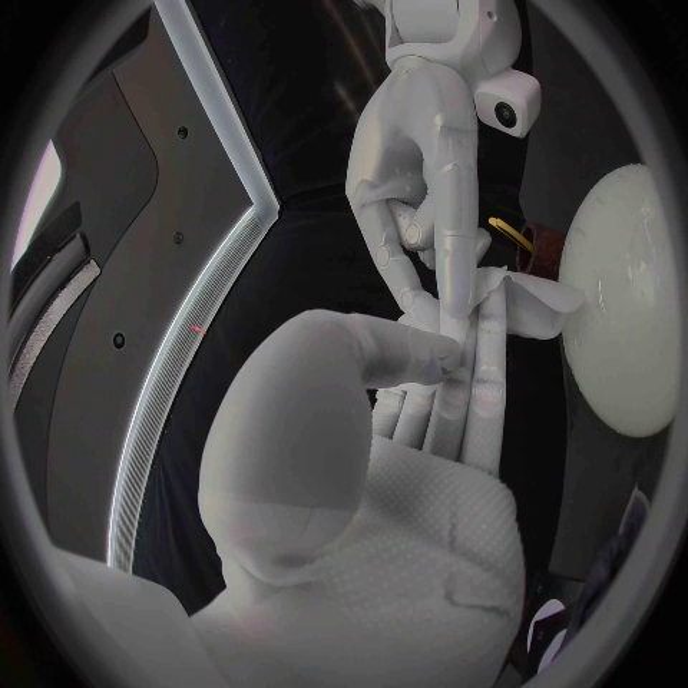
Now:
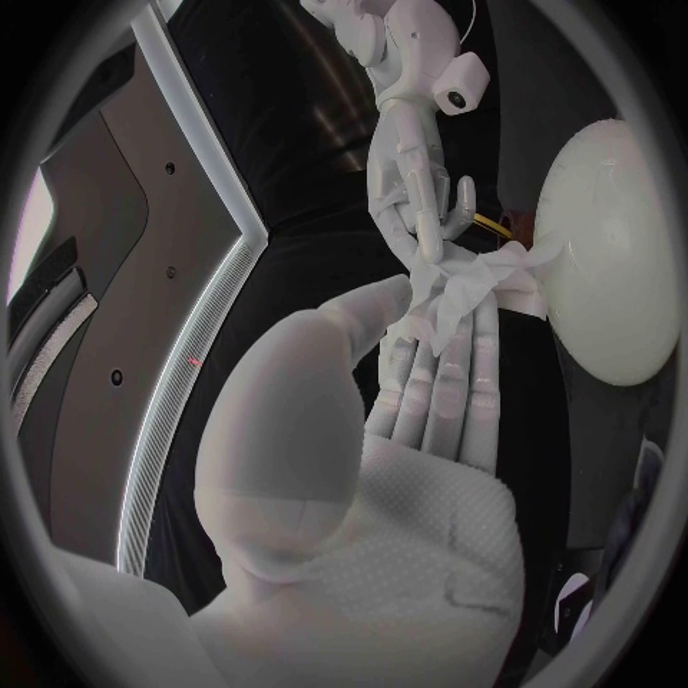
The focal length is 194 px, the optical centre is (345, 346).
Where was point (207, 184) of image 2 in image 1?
[220, 151]
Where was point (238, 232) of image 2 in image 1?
[249, 203]
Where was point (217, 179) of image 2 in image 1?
[230, 147]
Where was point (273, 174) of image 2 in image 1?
[288, 146]
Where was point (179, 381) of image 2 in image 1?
[181, 348]
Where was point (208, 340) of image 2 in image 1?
[212, 308]
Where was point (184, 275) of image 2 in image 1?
[191, 242]
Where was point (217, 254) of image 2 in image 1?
[226, 223]
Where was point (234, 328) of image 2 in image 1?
[239, 299]
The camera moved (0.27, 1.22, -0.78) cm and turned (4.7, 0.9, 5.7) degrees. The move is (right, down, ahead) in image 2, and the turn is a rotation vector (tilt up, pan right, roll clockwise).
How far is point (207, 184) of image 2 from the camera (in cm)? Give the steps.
Match in image 1: (220, 151)
Lens distortion: too large to triangulate
Depth: about 93.2 cm
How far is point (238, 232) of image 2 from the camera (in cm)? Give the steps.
Match in image 1: (249, 203)
Lens distortion: too large to triangulate
Depth: about 124.2 cm
